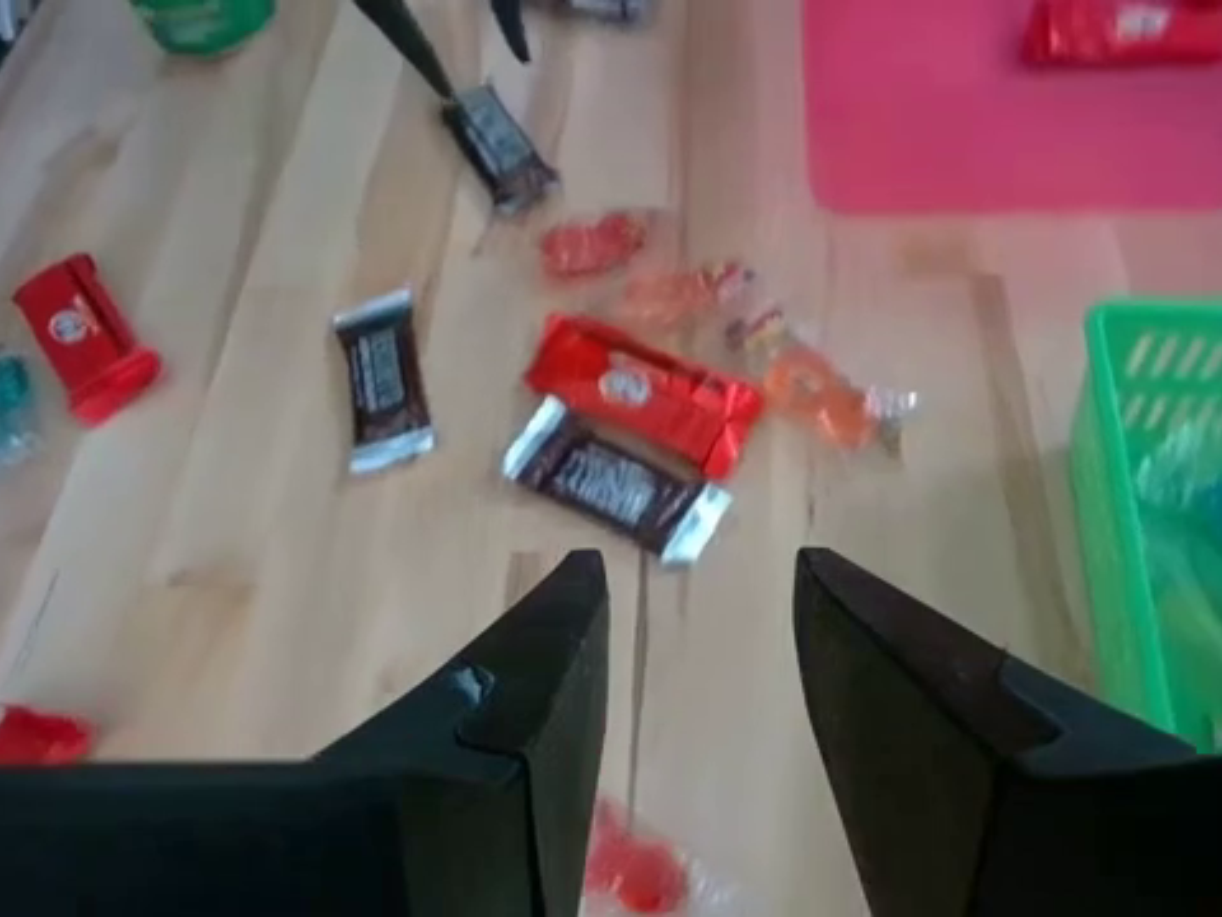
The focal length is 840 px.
Would the gripper, opening to 0.5 inches, be too small for the red candy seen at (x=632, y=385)? -> yes
where is the red candy seen at (x=632, y=385) relative to the dark wrapper seen at (x=571, y=467) in camera left/right, up/down, forward/back terms? -> right: 0.8 inches; up: 1.1 inches; forward: 0.2 inches
